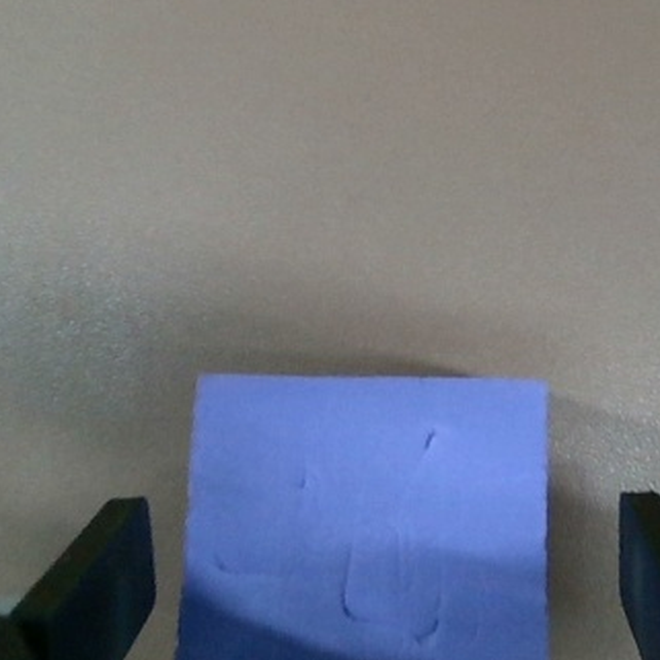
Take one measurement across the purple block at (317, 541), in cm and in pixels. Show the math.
Real size ≈ 6.0 cm
Edge pixels: (186, 541), (547, 541)
Size in pixels = 547 − 186 = 361 px
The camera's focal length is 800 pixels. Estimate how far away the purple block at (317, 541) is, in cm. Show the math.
Distance = focal length × real size ÷ size in pixels = 800 × 6.0 ÷ 361 = 13.3 cm
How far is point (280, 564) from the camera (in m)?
0.131
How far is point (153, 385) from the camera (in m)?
0.200
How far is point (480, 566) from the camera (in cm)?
12.9
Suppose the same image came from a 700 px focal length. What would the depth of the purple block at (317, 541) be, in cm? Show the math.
Distance = focal length × real size ÷ size in pixels = 700 × 6.0 ÷ 361 = 11.6 cm
